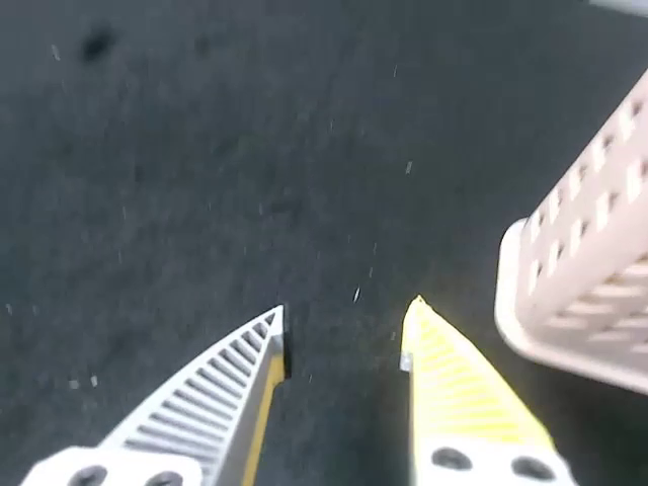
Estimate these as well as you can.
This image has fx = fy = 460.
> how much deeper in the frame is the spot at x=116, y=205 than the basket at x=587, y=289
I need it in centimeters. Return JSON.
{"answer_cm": 7}
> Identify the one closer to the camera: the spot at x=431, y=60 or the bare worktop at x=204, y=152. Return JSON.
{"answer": "bare worktop at x=204, y=152"}
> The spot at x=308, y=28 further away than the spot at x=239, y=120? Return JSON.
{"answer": true}
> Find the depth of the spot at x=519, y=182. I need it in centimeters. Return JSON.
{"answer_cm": 25}
